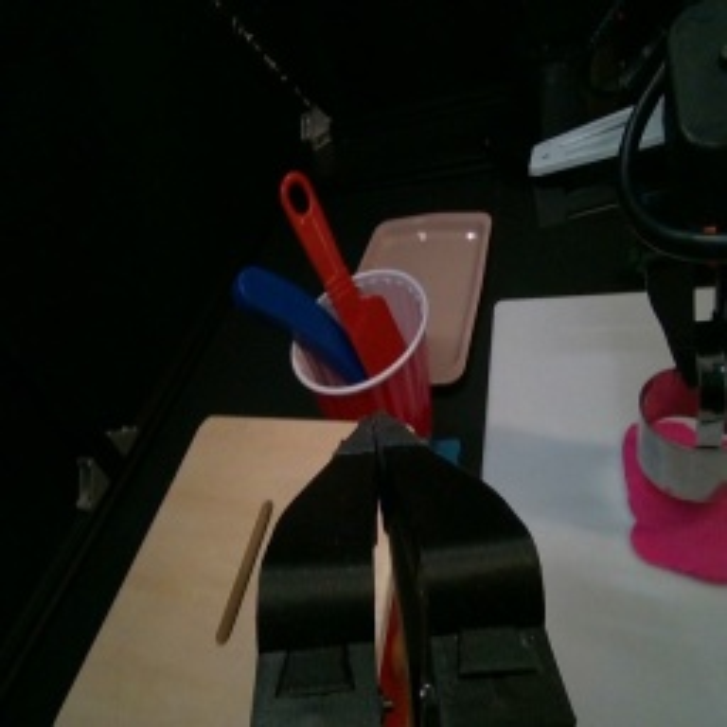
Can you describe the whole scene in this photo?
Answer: A black gripper points over a dark work area with a wooden board on the left and a white board on the right. Behind them, a cup holds a red tool and a blue tool, with a pinkish tray next to it. On the white board, a metal ring sits on a flattened piece of bright pink dough-like material.
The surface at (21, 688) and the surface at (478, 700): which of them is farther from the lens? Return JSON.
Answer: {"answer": "surface at (21, 688)"}
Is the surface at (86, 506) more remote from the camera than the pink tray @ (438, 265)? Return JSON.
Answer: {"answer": false}
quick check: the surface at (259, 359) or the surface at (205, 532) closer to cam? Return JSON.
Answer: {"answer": "surface at (205, 532)"}
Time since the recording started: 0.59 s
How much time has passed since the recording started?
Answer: 0.59 s
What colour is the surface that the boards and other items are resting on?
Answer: Black
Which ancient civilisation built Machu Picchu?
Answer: Machu Picchu was built by the Inca.
